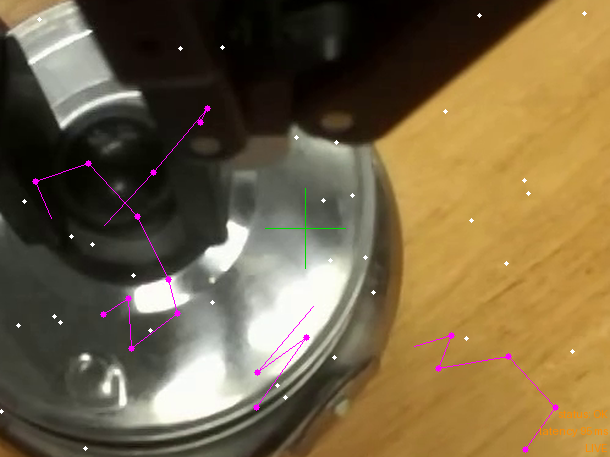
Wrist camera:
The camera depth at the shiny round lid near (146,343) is 171 millimetres.
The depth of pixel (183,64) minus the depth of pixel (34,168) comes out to -59 millimetres.
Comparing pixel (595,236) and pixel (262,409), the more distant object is pixel (595,236).
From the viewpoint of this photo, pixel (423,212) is 267 millimetres away.
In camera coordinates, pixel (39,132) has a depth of 163 millimetres.
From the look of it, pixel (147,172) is 166 millimetres from the camera.
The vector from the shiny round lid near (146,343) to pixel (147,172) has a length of 33 millimetres.
